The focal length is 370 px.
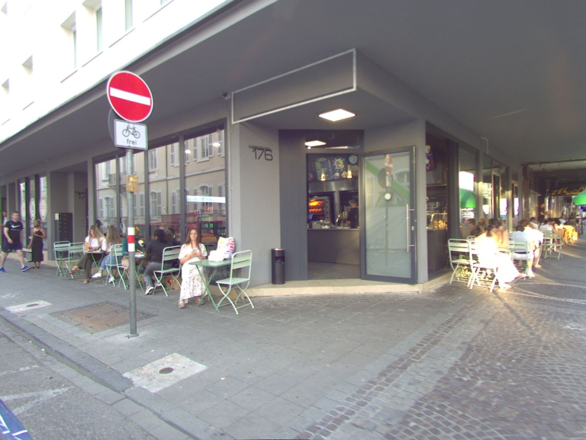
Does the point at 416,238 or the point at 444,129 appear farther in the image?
the point at 444,129

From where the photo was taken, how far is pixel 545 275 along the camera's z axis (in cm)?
832

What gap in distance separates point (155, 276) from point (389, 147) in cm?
507

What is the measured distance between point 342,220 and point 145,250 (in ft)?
22.0

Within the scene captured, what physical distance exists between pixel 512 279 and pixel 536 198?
1623 centimetres

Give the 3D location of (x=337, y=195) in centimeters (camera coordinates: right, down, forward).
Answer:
(146, -78, 1197)

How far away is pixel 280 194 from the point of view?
22.3 ft

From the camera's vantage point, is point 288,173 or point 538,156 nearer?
point 288,173

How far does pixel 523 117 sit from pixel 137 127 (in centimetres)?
824

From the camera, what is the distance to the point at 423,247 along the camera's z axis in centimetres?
639

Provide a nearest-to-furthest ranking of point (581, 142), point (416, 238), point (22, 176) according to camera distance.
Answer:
point (416, 238) < point (581, 142) < point (22, 176)

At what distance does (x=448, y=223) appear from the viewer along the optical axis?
379 inches

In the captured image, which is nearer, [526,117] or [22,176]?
[526,117]

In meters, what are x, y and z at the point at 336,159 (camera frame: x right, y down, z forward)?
(1.31, -1.79, 11.17)

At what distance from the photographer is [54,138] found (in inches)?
360

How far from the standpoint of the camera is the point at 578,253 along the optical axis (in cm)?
1329

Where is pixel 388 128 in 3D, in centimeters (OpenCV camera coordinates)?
(174, -162, 673)

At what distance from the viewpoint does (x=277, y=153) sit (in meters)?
6.74

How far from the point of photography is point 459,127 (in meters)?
8.22

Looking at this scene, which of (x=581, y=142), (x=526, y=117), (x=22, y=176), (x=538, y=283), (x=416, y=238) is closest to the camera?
(x=416, y=238)

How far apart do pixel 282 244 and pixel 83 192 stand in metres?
8.92

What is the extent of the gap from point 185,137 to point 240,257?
3.06 m

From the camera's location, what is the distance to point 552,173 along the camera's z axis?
19.0 m
